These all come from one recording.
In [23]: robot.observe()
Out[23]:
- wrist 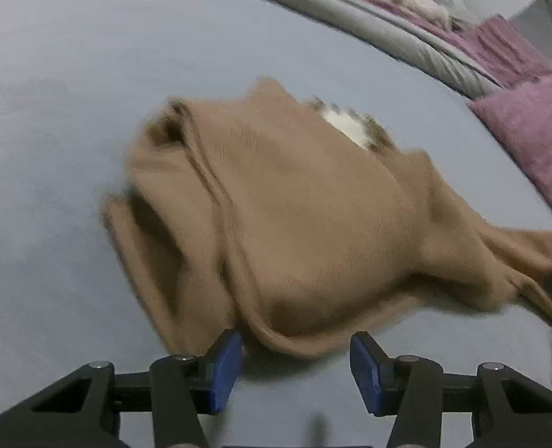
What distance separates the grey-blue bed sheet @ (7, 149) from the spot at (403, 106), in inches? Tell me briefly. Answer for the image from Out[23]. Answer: Around 23.1 inches.
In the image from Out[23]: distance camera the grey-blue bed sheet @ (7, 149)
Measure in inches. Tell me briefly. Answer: 9.2 inches from the camera.
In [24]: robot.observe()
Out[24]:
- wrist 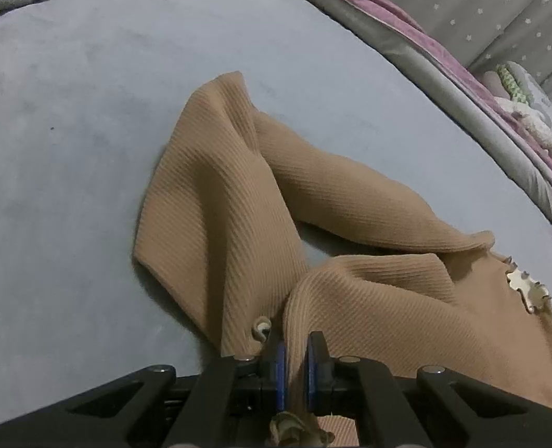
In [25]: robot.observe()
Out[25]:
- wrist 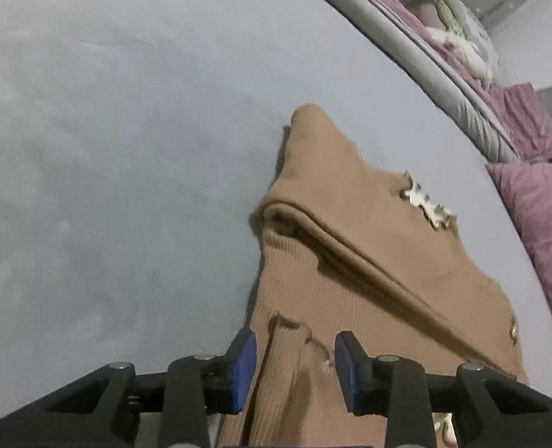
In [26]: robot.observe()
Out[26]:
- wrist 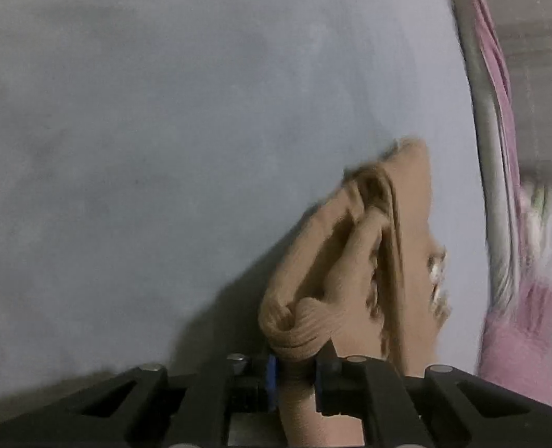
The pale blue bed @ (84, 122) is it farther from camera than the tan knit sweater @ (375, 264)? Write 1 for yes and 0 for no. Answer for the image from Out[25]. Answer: 0
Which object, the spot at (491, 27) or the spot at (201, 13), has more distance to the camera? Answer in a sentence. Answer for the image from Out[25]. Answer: The spot at (491, 27) is deeper.
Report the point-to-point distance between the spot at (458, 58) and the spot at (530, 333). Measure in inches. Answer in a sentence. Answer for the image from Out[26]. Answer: That's roughly 38.6 inches.
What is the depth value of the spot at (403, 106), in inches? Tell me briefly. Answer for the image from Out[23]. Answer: Looks like 24.5 inches.
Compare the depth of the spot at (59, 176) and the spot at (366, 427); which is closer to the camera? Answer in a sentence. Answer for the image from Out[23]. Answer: The spot at (366, 427) is the nearer one.
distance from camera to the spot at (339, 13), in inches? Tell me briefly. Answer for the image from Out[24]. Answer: About 32.9 inches.
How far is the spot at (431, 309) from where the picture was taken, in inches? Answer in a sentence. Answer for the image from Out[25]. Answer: I'd say 10.9 inches.
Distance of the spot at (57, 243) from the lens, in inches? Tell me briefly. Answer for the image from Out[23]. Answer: Roughly 8.0 inches.
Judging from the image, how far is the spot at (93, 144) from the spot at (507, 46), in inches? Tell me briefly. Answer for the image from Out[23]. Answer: Roughly 54.3 inches in a straight line.
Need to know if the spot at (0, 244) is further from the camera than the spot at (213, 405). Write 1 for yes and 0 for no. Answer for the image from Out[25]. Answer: 1
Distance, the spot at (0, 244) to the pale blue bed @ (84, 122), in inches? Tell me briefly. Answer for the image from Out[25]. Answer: approx 3.3 inches
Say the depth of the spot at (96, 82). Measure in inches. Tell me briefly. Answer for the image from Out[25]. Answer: Somewhere near 8.1 inches.
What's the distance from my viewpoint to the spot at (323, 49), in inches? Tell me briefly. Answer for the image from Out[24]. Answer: Maybe 22.9 inches.
